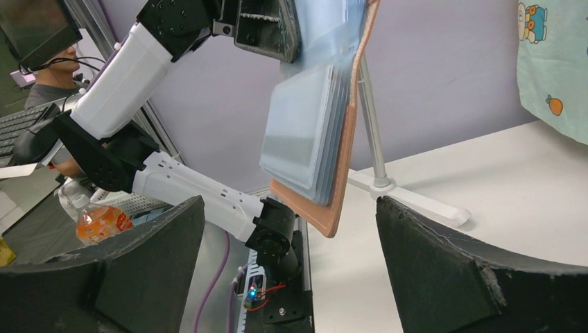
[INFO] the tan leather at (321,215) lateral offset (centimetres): right 1.5
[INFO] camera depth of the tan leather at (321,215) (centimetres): 13.9
